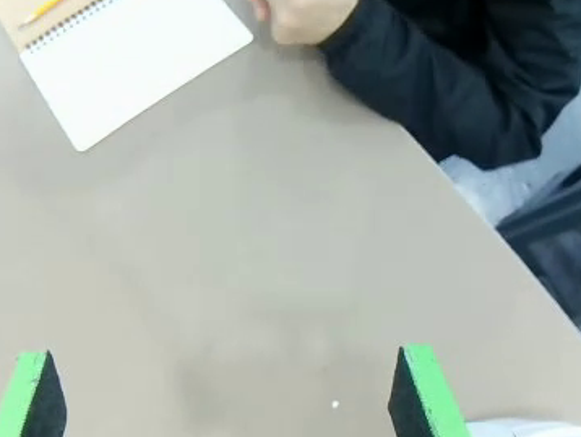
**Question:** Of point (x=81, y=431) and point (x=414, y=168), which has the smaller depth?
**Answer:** point (x=81, y=431)

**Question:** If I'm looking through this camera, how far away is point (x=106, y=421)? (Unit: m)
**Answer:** 0.481

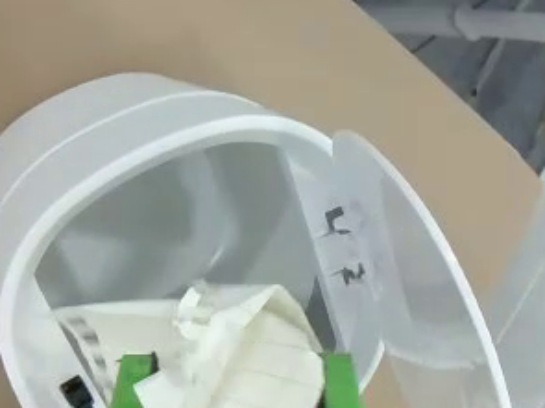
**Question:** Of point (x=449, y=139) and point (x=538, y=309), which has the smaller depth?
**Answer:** point (x=449, y=139)

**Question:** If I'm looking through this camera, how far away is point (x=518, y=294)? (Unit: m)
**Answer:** 1.550

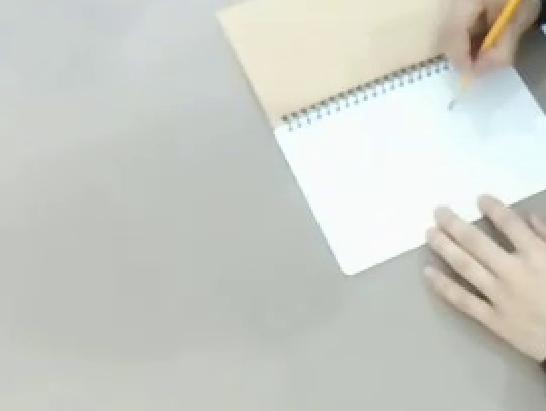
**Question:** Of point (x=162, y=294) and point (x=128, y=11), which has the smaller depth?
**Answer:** point (x=162, y=294)

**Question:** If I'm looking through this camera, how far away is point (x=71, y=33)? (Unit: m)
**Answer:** 0.674

